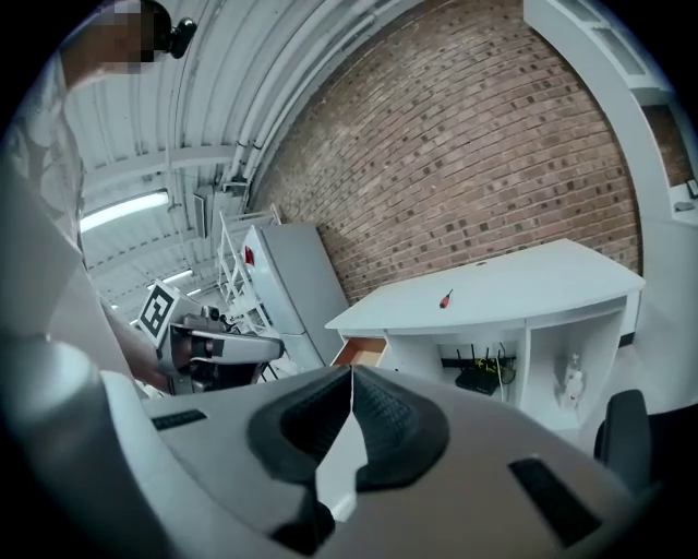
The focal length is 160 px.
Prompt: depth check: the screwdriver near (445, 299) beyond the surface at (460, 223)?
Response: no

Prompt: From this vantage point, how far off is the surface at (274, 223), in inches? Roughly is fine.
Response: approx. 72 in

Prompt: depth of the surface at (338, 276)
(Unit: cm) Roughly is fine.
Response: approx. 159 cm

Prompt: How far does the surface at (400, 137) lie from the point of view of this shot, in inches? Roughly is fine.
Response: approx. 32 in

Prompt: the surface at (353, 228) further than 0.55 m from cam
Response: yes

